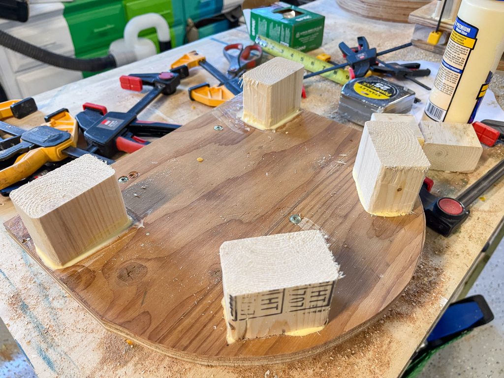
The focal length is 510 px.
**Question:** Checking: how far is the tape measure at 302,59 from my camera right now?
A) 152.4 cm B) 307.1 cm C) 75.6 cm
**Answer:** C

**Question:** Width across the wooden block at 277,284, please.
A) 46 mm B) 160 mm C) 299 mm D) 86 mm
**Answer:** D

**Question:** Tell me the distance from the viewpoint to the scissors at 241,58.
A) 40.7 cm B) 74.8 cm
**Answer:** B

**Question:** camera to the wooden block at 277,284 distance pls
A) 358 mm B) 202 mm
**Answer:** A

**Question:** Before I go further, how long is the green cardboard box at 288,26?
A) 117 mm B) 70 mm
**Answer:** A

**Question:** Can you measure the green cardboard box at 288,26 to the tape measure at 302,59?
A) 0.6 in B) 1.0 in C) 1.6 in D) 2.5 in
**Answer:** D

